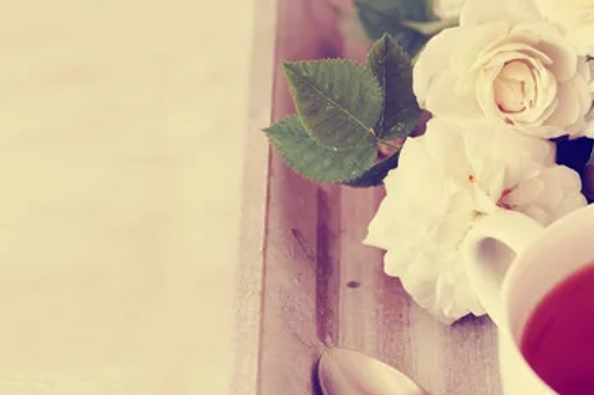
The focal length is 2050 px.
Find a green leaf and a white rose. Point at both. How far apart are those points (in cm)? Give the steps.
Green leaf: pixel (317, 154), depth ≈ 62.0 cm
White rose: pixel (461, 199), depth ≈ 59.1 cm
Difference across the image ≈ 4.4 cm
Depth difference = 62.0 - 59.1 = 2.9 cm
Straight-line distance = sqrt(difference across the image^2 + depth difference^2) = sqrt(4.4^2 + 2.9^2) = 5.3 cm
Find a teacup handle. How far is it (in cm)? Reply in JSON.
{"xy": [496, 255], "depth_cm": 57.7}
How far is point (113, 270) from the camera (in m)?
0.704
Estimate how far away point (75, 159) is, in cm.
76.2
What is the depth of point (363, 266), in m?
0.646
